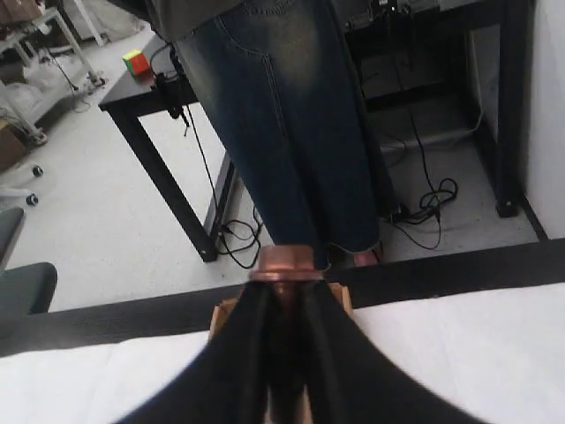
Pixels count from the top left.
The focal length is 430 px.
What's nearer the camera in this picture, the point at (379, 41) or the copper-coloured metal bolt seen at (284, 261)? The copper-coloured metal bolt seen at (284, 261).
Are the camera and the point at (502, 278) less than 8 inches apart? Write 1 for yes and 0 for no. 0
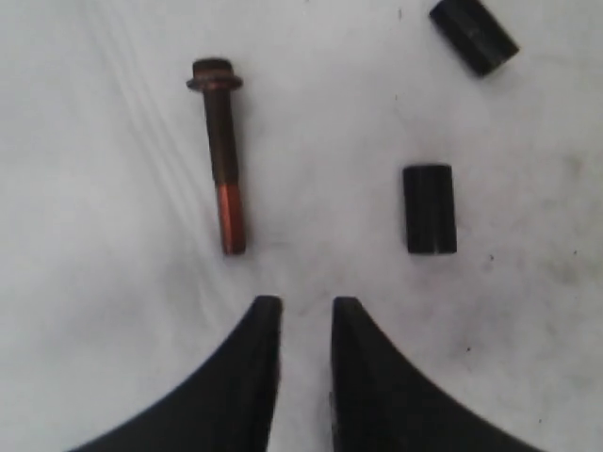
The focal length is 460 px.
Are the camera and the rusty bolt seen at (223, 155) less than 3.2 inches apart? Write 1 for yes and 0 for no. 0
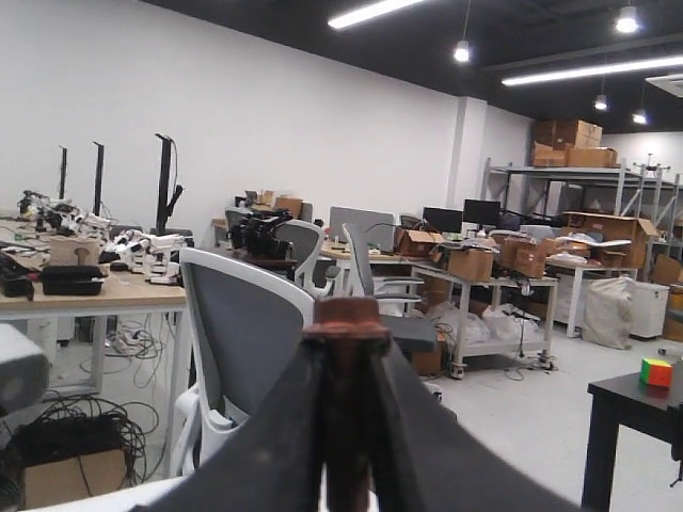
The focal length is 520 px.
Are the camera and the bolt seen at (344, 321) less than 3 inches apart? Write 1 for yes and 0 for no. 0
